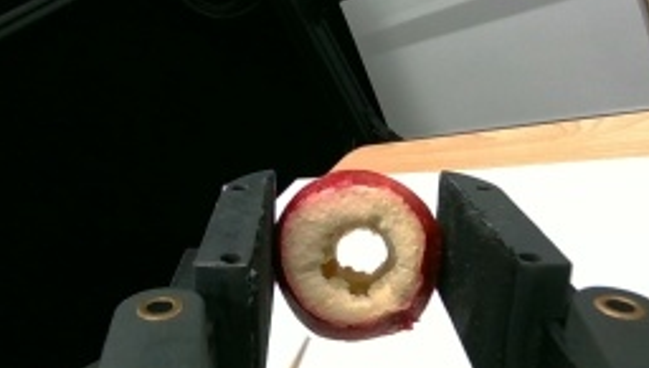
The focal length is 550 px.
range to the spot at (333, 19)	65.3 in
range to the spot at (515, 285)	2.8 in
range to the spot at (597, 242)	12.7 in
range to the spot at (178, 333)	2.5 in
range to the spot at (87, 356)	49.2 in
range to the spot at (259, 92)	63.3 in
